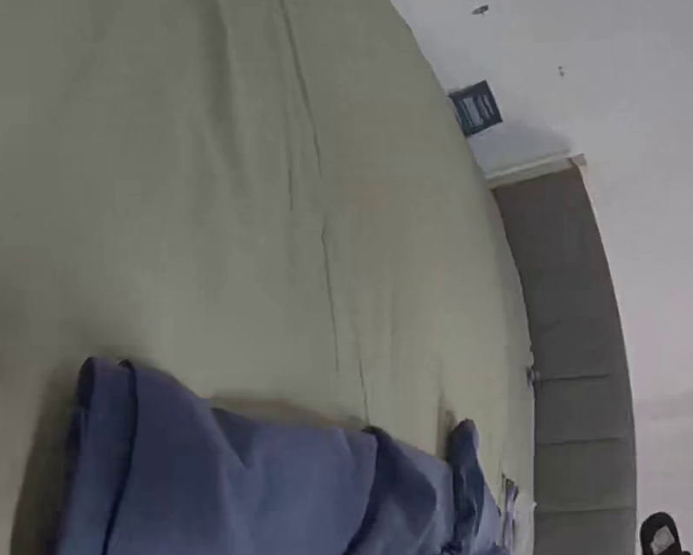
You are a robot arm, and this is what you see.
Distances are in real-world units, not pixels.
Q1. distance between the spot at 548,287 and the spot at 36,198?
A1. 1.378 m

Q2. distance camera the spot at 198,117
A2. 0.202 m

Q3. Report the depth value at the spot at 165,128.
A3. 0.180 m

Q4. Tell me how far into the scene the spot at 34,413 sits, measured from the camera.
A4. 0.105 m

